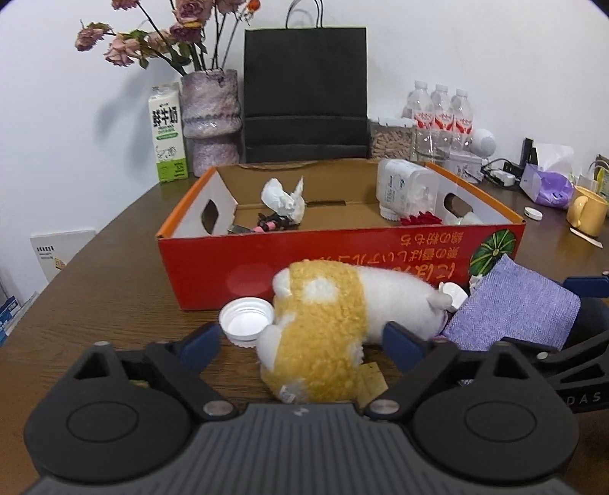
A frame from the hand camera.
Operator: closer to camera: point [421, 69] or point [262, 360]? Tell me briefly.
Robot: point [262, 360]
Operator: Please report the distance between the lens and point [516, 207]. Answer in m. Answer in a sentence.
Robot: The camera is 0.446 m from point [516, 207].
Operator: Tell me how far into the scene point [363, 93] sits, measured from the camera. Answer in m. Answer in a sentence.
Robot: It's roughly 0.503 m from the lens.
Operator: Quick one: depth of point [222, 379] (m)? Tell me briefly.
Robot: Approximately 0.173 m.
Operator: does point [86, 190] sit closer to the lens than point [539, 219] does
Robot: No
